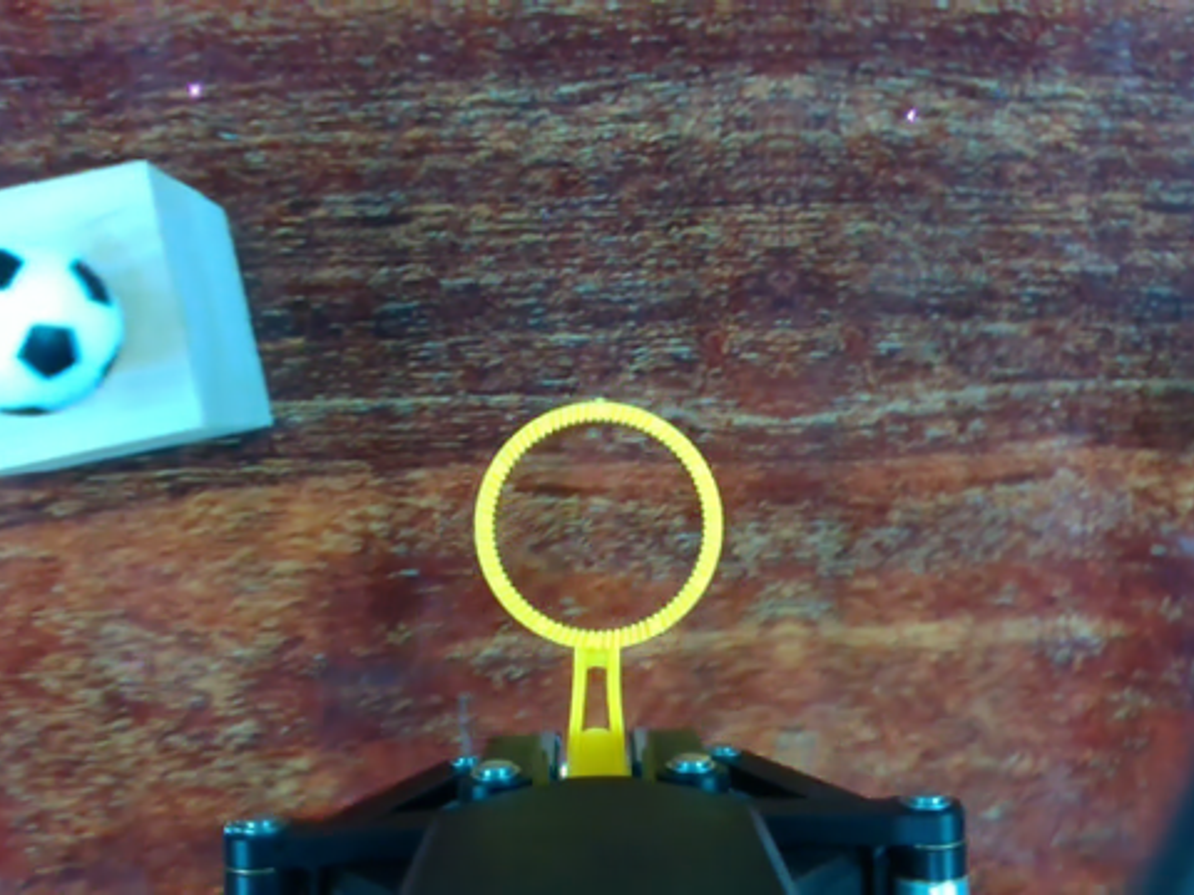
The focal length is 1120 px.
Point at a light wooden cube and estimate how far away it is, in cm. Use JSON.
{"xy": [180, 396], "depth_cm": 24.2}
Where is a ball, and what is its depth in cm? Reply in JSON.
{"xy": [26, 312], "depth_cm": 20.8}
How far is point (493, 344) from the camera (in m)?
0.30
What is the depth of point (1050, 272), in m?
0.31
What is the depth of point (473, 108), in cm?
30.0
